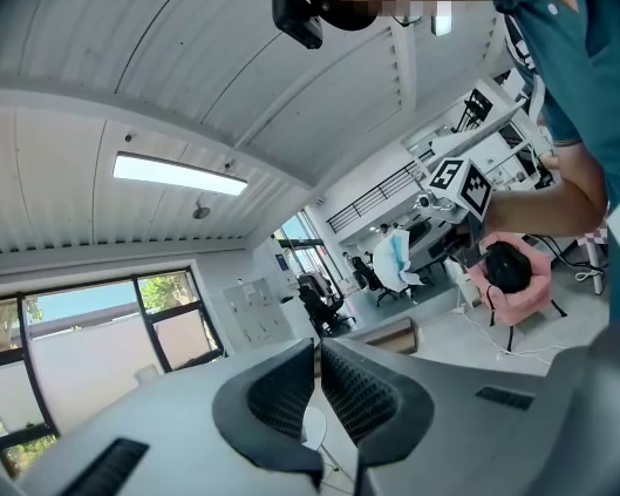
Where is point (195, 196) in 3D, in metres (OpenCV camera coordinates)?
(-2.005, -0.904, 2.756)

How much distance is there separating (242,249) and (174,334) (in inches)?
111.59

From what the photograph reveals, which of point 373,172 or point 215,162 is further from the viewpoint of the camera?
point 373,172

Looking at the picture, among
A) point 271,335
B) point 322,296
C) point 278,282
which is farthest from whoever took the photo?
point 322,296

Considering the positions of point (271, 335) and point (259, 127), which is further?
point (271, 335)

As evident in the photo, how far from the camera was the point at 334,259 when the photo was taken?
1018.3 centimetres

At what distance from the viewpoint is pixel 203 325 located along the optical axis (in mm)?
3470

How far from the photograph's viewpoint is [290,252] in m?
7.624

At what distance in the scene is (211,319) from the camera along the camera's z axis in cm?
355.6

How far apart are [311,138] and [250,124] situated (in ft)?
3.810

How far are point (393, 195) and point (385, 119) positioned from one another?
7.907 metres

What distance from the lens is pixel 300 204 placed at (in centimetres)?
418.4

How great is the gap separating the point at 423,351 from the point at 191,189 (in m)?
4.706

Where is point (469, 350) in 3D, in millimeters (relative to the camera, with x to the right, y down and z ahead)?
(2226, 1432, 1741)

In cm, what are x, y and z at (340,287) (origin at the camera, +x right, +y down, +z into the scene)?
(160.2, 210.7, 910.6)

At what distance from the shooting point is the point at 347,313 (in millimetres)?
5511

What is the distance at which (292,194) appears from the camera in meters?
4.135

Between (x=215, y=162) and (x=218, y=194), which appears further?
(x=218, y=194)

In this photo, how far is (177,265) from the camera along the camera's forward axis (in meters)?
3.556

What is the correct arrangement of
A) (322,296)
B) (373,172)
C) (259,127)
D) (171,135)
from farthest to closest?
(373,172) → (322,296) → (259,127) → (171,135)

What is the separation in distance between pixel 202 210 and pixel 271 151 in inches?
57.60

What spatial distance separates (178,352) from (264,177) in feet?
12.647

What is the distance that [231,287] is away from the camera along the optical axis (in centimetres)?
347.9
